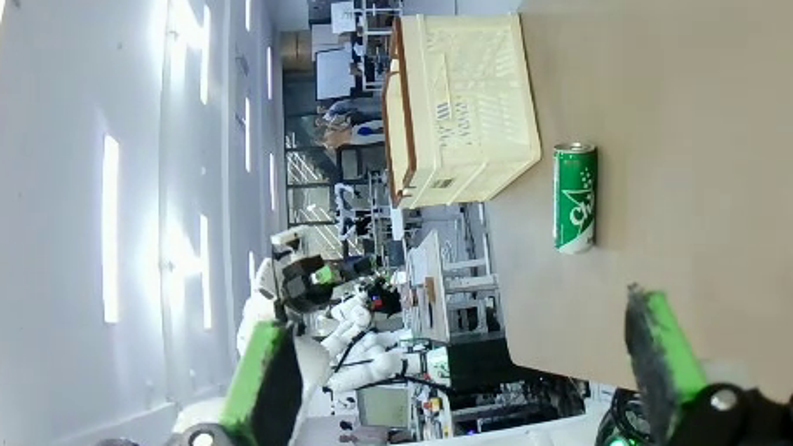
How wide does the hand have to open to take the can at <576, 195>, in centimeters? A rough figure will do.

Looks like 6 centimeters.

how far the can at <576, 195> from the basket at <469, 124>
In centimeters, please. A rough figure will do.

The distance is about 24 centimeters.

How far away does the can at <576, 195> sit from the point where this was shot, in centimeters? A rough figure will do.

The camera is 77 centimeters from the can at <576, 195>.

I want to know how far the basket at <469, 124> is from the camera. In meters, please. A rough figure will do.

Roughly 0.95 meters.

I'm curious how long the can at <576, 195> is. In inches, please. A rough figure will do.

About 6 inches.

